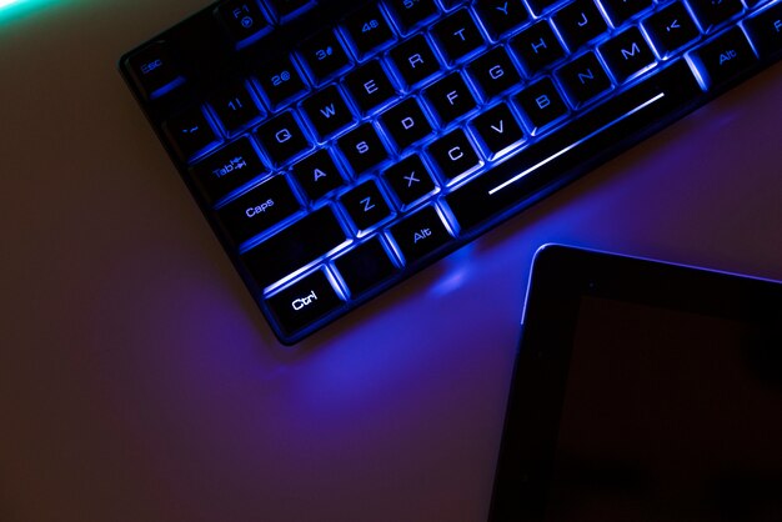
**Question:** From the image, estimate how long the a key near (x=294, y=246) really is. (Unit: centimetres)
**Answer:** 3.9

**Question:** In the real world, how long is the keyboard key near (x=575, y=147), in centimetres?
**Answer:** 10.5

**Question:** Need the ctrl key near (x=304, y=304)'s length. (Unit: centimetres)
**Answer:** 2.5

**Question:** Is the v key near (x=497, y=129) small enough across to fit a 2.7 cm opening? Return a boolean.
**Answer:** True

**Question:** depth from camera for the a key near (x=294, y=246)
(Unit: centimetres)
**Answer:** 43.4

